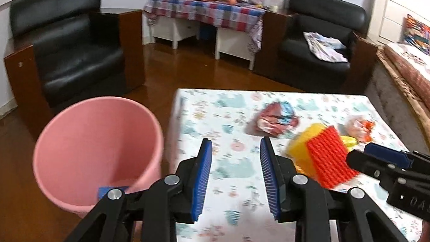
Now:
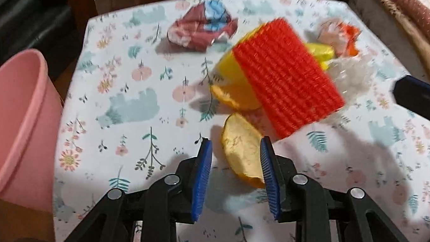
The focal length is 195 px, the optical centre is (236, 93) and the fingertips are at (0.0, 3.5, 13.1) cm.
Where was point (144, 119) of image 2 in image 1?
[245, 177]
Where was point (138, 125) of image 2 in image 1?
[241, 180]
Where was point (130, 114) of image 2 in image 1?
[235, 173]
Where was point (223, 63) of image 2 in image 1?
[293, 148]
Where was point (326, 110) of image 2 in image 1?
[350, 176]
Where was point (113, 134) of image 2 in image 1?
[225, 184]
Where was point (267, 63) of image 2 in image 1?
[323, 151]
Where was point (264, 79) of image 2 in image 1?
[321, 160]
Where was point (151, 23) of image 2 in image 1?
[235, 107]
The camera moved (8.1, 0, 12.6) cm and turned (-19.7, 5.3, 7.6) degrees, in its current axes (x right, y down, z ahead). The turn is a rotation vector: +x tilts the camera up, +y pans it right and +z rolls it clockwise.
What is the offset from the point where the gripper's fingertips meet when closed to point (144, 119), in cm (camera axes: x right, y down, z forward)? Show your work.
Same point in image 1: (245, 177)
Lens distortion: too large to triangulate
Depth ≈ 16.2 cm
Right of the camera ≈ -8.3 cm
Down from the camera ≈ 2.4 cm
Offset = (right, down, depth) - fingertips = (-8.3, 2.4, 16.2) - (0.0, 3.5, 13.1) = (-8.3, -1.1, 3.1) cm
Between the fingers? no
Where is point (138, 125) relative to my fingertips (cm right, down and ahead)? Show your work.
Same point in image 1: (241, 180)
Lens distortion: too large to triangulate
Depth ≈ 15.7 cm
Right of the camera ≈ -8.7 cm
Down from the camera ≈ 2.9 cm
Offset = (right, down, depth) - fingertips = (-8.7, 2.9, 15.7) - (0.0, 3.5, 13.1) = (-8.7, -0.6, 2.6) cm
Between the fingers? no
